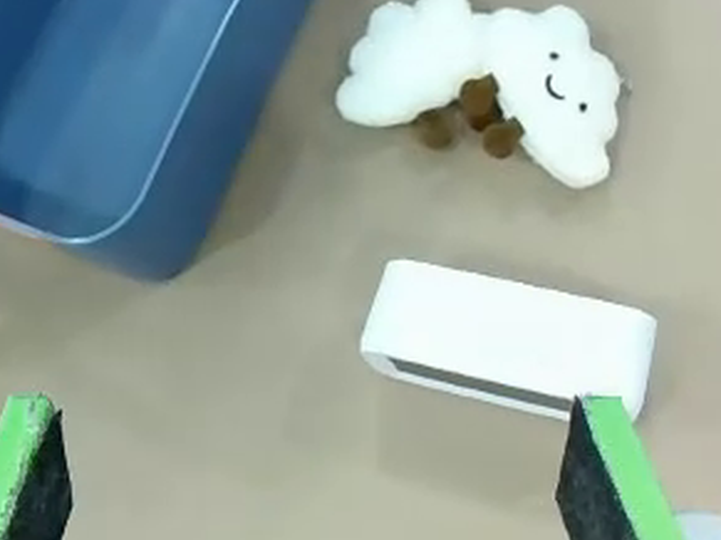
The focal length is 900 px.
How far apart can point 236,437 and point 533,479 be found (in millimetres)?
164

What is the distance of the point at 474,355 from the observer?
1.348ft

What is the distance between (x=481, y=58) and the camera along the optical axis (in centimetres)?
49.7

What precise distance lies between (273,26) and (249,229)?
4.84 inches

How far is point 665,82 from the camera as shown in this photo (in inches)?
20.02

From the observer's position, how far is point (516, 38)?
486 millimetres

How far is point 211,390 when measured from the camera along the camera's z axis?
0.505 m

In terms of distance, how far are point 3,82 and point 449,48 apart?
0.307 metres

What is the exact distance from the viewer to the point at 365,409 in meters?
0.485

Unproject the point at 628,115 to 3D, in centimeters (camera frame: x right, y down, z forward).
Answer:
(15.8, -8.8, 50.7)

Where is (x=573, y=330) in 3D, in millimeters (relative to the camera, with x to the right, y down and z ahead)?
(98, 29, 405)

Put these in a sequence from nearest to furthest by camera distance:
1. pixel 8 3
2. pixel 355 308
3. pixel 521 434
pixel 521 434 → pixel 355 308 → pixel 8 3

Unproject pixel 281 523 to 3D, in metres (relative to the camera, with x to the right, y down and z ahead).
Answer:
(-0.041, 0.138, 0.474)

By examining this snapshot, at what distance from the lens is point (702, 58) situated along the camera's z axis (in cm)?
50.8

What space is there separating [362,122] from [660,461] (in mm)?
253

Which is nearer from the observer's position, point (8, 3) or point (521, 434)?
point (521, 434)

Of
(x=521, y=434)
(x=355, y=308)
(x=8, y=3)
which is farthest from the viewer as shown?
(x=8, y=3)

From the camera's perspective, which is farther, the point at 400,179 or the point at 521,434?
the point at 400,179

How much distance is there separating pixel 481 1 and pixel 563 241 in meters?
0.168

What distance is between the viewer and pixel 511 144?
1.577 feet

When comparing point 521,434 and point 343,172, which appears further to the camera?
point 343,172

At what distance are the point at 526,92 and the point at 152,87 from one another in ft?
0.807

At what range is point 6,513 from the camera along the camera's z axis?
0.345 feet
